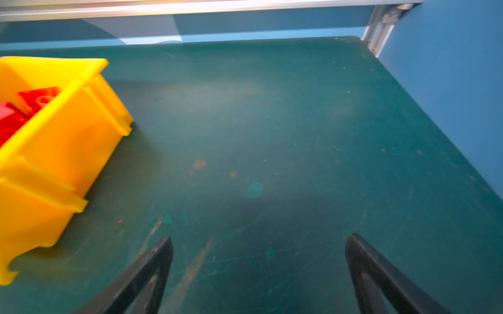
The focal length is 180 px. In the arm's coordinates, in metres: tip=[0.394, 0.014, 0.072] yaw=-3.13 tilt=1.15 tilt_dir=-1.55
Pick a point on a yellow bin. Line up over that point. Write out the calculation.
Yellow bin: at (55, 156)
Going straight down, the gripper lands at: (250, 265)
Gap right in the picture ≈ -0.155 m
Gap up in the picture ≈ 0.065 m
Picture right, in the arm's axes = (cos(yaw), sin(yaw)) = (cos(-3.13), sin(-3.13)) = (-1.000, -0.012)
Picture up, in the arm's axes = (-sin(yaw), cos(yaw)) = (0.012, -1.000)
Move = gap right × picture right + gap up × picture up = -0.155 × (-1.000, -0.012) + 0.065 × (0.012, -1.000) = (0.156, -0.063) m
Goal = tip + move = (0.394, 0.014) + (0.156, -0.063) = (0.550, -0.049) m
Length of the move = √(0.156² + (-0.063)²) = 0.168 m
Lined up to begin with (within 0.02 m)? 0.168 ≥ 0.02, so no
